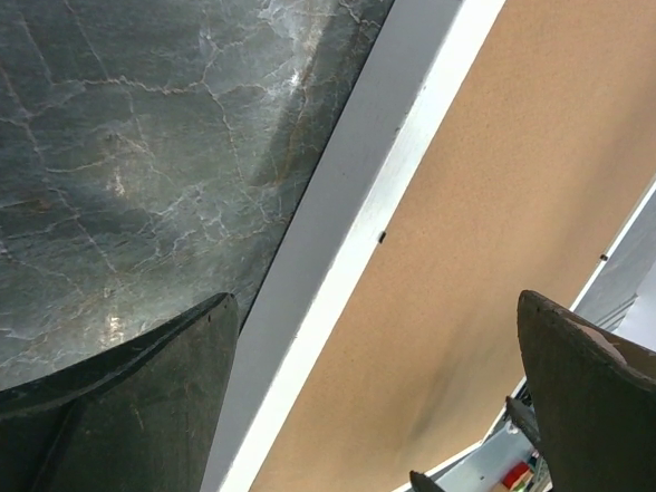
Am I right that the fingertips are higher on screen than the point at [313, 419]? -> yes
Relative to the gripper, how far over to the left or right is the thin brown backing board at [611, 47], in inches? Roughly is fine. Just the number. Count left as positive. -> -4
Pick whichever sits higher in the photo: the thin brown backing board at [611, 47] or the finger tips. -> the thin brown backing board at [611, 47]
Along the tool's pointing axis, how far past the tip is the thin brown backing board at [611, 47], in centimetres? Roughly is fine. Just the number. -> 13
